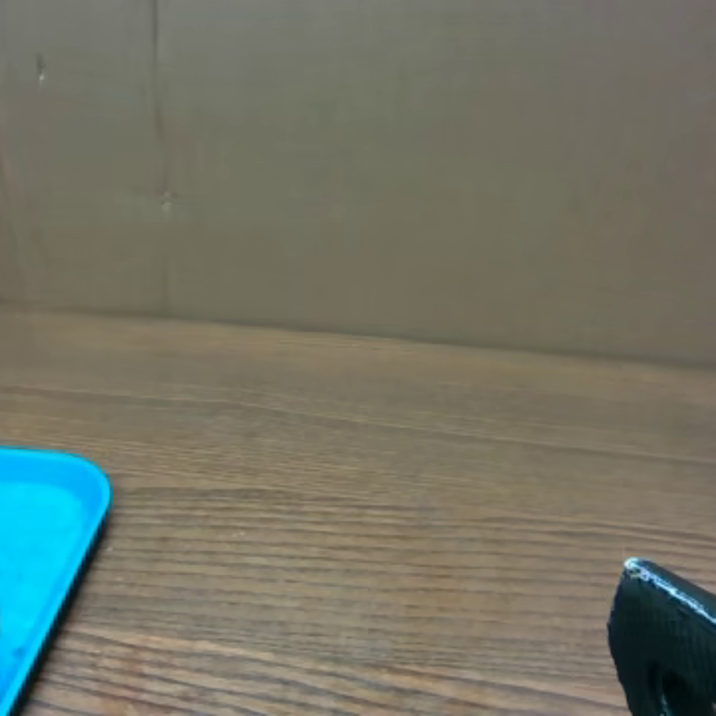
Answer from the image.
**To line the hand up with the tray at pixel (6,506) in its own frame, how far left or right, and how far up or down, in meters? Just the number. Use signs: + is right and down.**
(-0.172, 0.165)

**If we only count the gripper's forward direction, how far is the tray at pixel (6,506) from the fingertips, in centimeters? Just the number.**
23.3

